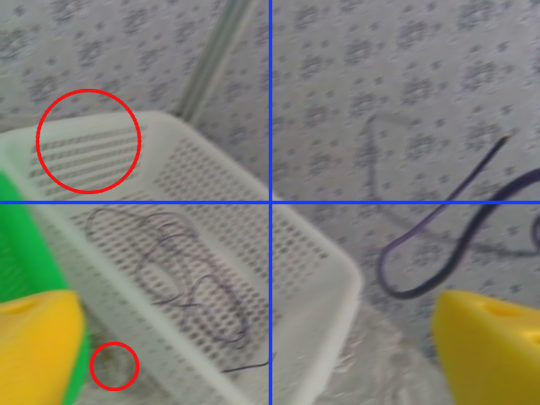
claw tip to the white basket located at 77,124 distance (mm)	382
